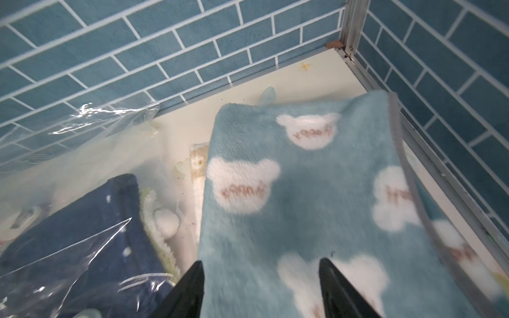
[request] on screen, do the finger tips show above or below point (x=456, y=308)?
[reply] above
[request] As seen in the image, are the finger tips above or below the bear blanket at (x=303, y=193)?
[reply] below
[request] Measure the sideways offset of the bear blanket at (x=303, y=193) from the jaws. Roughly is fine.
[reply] 5 centimetres right
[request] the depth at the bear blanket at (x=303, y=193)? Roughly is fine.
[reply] 18 centimetres
